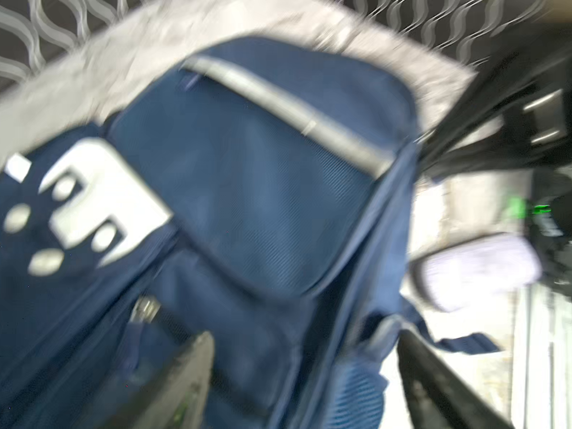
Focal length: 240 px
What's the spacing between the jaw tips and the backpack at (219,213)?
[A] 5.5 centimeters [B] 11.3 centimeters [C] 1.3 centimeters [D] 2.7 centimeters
[B] 11.3 centimeters
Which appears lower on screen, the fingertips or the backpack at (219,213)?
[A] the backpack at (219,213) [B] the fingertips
[B] the fingertips
